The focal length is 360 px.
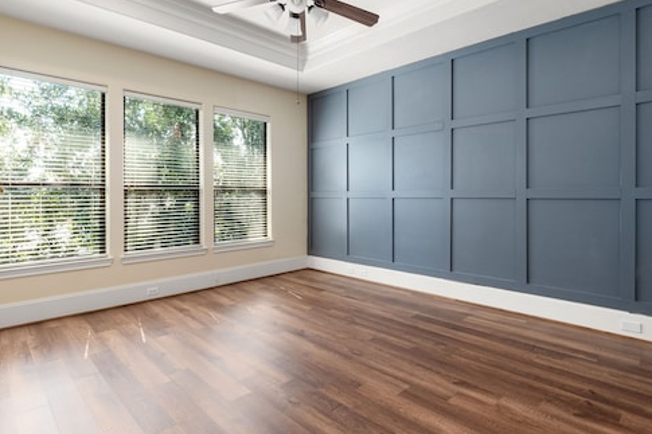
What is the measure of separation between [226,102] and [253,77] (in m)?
0.57

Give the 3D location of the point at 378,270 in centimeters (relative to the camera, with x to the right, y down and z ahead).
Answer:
(76, 76, 523)

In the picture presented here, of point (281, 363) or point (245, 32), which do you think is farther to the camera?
point (245, 32)

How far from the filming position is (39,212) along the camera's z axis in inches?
146

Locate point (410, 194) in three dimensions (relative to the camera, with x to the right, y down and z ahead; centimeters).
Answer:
(113, -32, 478)

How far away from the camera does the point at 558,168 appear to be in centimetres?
358

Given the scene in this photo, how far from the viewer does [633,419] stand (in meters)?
2.08

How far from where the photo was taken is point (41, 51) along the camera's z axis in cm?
361

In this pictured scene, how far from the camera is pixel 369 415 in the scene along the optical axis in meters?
2.13

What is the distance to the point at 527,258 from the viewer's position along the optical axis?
3.80 meters

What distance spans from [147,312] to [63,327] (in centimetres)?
74

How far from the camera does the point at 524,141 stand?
376 cm

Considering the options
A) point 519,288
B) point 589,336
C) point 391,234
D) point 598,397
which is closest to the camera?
point 598,397

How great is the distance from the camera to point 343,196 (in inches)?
223

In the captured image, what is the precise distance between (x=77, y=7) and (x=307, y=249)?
446 cm

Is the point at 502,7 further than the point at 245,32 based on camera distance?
No

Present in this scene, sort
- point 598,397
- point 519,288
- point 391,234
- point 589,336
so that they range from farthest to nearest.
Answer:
point 391,234
point 519,288
point 589,336
point 598,397

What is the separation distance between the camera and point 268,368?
2.70 m

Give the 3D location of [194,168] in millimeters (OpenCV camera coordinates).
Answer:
(-1802, -676, 4879)

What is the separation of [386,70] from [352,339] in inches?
143

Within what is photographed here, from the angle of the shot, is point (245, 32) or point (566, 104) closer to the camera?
point (566, 104)

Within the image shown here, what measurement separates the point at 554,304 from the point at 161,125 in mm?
4921

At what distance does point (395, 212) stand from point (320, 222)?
1.53 m
